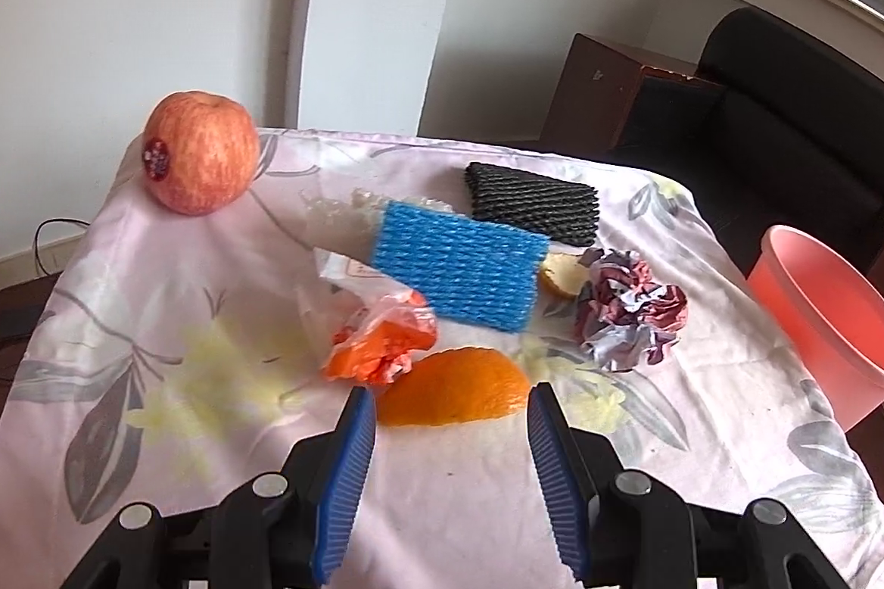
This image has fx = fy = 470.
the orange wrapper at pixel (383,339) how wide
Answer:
4.8 cm
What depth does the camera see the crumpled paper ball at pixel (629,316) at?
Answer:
Roughly 25.6 cm.
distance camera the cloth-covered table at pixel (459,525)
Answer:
Roughly 17.2 cm.
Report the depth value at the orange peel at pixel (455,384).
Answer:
Roughly 20.3 cm from the viewpoint.
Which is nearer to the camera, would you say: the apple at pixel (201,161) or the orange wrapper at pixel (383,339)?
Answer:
The orange wrapper.
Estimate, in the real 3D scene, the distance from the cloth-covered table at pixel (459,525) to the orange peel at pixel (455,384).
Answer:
Around 6.2 cm, point to point.
